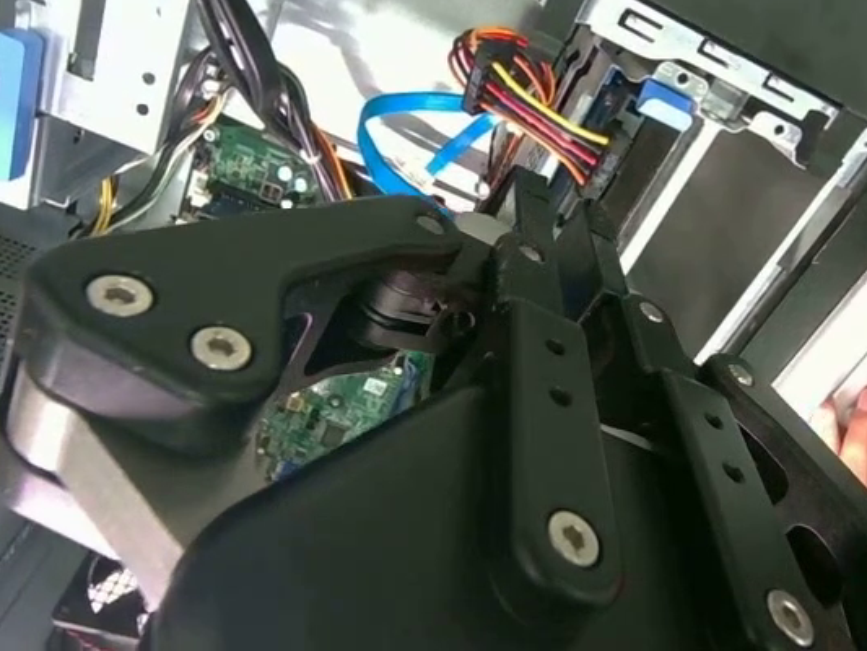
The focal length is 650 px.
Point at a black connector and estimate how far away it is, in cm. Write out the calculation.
Pixel: (492, 52)
Edge pixels: (473, 114), (501, 40)
Size in pixels = sqrt((501 - 473)^2 + (114 - 40)^2) = 79 px
True size ≈ 2.5 cm
Distance from the camera = focal length * true size / size in pixels = 650 * 2.5 / 79 = 20.6 cm
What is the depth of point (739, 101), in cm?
19.9
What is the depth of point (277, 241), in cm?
9.1
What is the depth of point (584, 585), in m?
0.060
